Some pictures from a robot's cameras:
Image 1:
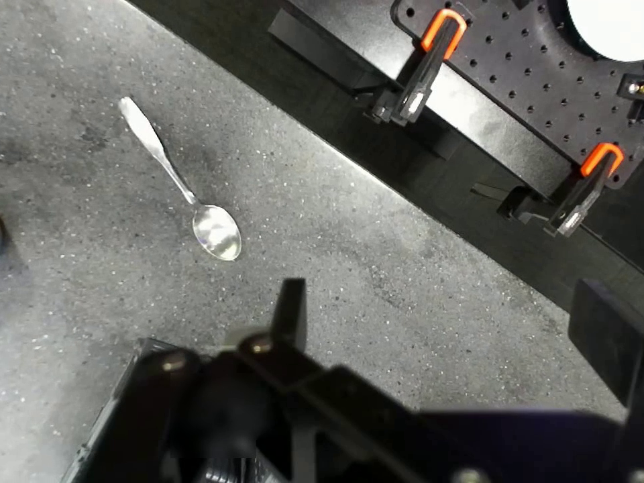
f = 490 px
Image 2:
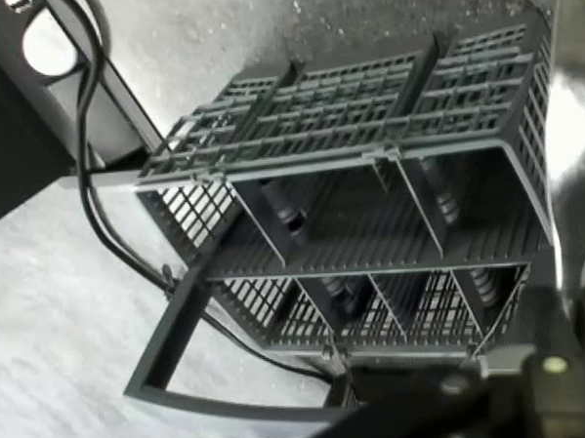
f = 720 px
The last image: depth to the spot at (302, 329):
0.48 metres
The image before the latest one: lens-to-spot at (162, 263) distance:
0.49 metres
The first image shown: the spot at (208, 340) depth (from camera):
0.52 metres
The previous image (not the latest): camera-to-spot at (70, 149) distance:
0.45 metres
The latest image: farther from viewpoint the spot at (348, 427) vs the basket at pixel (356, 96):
the basket at pixel (356, 96)
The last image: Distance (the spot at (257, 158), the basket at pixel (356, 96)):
0.06 metres
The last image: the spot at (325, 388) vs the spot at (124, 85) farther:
the spot at (325, 388)
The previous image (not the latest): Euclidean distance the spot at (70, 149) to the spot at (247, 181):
0.16 metres
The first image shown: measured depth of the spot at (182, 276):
0.50 metres
